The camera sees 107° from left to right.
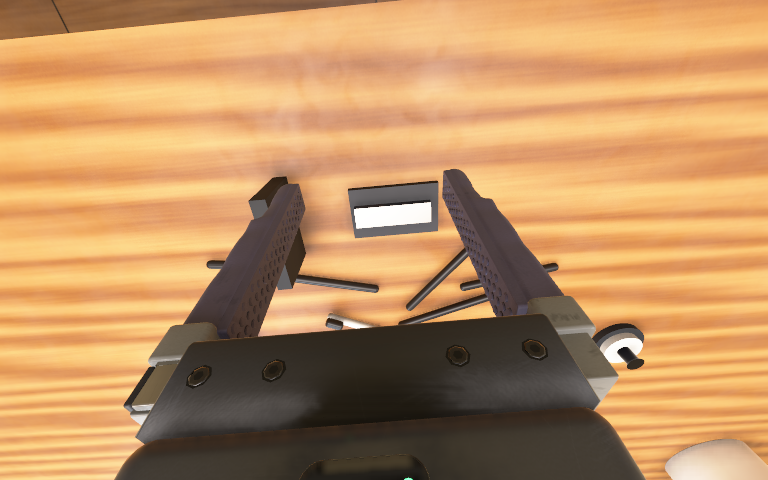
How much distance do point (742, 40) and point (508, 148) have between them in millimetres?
220

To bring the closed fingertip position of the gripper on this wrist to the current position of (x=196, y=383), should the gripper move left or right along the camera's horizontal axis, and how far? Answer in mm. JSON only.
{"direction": "left", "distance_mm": 30}

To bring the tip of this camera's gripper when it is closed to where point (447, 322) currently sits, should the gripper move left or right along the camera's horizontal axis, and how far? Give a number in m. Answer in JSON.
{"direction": "right", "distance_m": 0.021}

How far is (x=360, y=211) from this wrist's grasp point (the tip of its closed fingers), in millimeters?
151

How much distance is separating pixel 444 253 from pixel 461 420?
0.327 m

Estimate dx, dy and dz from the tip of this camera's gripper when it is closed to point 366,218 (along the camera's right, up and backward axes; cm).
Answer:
(-1.3, -0.5, -15.4)

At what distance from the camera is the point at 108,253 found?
1.156ft

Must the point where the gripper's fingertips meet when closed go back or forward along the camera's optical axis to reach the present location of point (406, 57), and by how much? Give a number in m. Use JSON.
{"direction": "forward", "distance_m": 0.096}

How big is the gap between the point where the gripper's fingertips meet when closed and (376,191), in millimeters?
152

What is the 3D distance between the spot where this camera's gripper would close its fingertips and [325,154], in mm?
160

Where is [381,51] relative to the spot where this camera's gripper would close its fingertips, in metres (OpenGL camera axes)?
(0.004, 0.142, -0.094)

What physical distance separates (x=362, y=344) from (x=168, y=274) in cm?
41.4

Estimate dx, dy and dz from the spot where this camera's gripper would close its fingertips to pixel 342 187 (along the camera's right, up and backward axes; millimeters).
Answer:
(-40, 30, -155)

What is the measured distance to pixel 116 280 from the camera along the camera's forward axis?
37.2 cm

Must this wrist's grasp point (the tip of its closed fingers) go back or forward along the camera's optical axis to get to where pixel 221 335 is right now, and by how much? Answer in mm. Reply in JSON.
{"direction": "back", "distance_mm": 85}

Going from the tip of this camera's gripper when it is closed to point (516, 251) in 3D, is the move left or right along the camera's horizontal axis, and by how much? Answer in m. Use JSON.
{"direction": "right", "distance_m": 0.052}

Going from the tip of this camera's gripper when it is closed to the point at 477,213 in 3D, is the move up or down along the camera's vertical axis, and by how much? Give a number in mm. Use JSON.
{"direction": "down", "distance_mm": 18}

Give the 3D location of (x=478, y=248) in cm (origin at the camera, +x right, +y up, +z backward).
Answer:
(3.5, -0.3, -10.7)

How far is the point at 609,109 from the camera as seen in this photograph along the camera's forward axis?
0.289m

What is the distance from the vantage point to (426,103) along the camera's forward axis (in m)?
0.281
